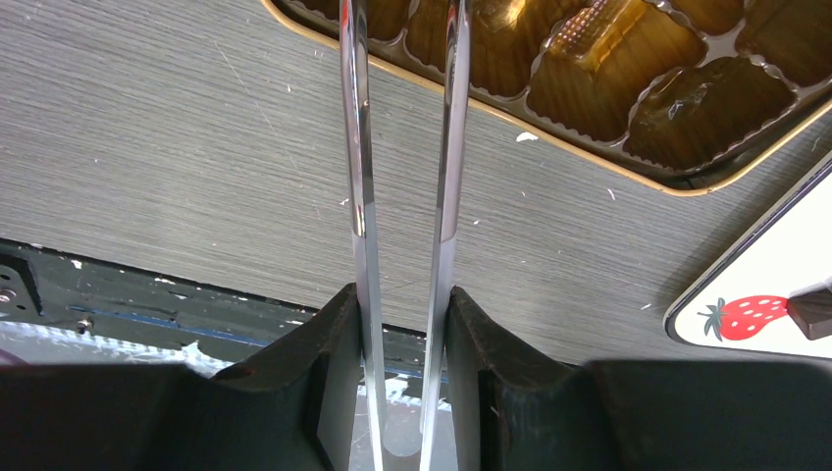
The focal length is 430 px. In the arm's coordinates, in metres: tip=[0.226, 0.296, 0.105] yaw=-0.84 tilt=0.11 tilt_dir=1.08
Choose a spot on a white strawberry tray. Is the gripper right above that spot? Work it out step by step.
White strawberry tray: at (729, 313)
Spot straight below the gripper: (411, 147)
Gap right in the picture ≈ 0.235 m
Gap up in the picture ≈ -0.135 m
Picture right, in the arm's axes = (cos(yaw), sin(yaw)) = (cos(-0.84), sin(-0.84)) = (0.667, -0.745)
Picture up, in the arm's axes = (-sin(yaw), cos(yaw)) = (0.745, 0.667)
Move = gap right × picture right + gap up × picture up = 0.235 × (0.667, -0.745) + (-0.135) × (0.745, 0.667) = (0.056, -0.265) m
Target = tip + move = (0.226, 0.296) + (0.056, -0.265) = (0.282, 0.031) m
Length of the move = √(0.056² + (-0.265)²) = 0.271 m
Lined up (within 0.02 m)? 0.271 ≥ 0.02, so no
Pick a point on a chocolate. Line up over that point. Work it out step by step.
Chocolate: at (809, 306)
Spot straight below the gripper: (411, 147)
Gap right in the picture ≈ 0.270 m
Gap up in the picture ≈ -0.111 m
Picture right, in the arm's axes = (cos(yaw), sin(yaw)) = (cos(-0.84), sin(-0.84)) = (0.667, -0.745)
Picture up, in the arm's axes = (-sin(yaw), cos(yaw)) = (0.745, 0.667)
Move = gap right × picture right + gap up × picture up = 0.270 × (0.667, -0.745) + (-0.111) × (0.745, 0.667) = (0.097, -0.275) m
Target = tip + move = (0.226, 0.296) + (0.097, -0.275) = (0.323, 0.021) m
Length of the move = √(0.097² + (-0.275)²) = 0.292 m
Lined up before the move (within 0.02 m)? 0.292 ≥ 0.02, so no
